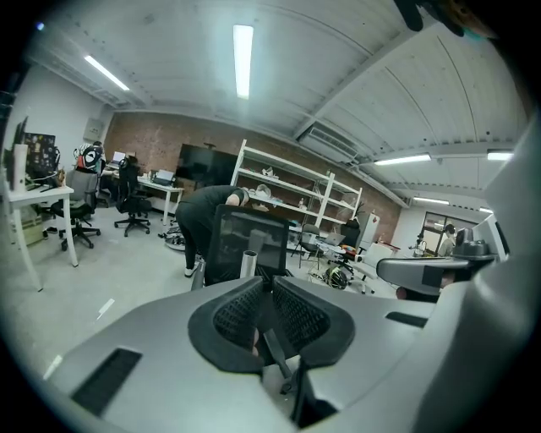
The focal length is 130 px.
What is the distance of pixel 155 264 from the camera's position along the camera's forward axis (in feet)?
4.11

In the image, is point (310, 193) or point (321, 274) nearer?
point (321, 274)

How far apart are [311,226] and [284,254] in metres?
2.03

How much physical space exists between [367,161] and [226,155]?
3.64m

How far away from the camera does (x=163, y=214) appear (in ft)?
9.11

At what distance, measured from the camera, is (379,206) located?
13.623 feet

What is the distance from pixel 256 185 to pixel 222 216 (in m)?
2.52

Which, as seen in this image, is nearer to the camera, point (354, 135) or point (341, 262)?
point (354, 135)

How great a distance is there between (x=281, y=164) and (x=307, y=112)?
1.22m

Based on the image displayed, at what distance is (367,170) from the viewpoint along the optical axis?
3.68 m

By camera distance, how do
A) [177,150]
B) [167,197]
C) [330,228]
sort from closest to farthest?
[167,197] → [177,150] → [330,228]

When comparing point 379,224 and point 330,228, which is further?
point 379,224

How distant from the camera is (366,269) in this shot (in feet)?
6.55

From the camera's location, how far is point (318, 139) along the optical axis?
258.5 cm

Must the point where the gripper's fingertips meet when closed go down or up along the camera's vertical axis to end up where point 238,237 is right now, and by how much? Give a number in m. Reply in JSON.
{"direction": "down", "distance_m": 0.084}

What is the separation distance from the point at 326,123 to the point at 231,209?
2662 mm

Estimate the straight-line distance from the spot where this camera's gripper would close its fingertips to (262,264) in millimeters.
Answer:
725

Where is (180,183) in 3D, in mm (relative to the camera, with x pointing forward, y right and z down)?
(2778, -2202, -757)

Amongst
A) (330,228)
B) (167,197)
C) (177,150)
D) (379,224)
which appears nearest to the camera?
(167,197)

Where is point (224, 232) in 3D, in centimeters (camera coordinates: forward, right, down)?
(71.2, -25.8, 10.7)

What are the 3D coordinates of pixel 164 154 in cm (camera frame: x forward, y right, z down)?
(258.1, -269.4, -154.6)

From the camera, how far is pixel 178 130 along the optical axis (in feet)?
8.41

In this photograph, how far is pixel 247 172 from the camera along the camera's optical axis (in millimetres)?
2438

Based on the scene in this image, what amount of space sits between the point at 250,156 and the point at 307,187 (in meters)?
1.69

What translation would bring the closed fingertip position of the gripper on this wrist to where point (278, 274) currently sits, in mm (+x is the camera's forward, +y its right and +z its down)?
(677, 52, 337)

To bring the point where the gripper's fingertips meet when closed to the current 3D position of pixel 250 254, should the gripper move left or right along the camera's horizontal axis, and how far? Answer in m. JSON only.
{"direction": "left", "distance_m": 0.050}

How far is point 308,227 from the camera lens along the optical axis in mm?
2649
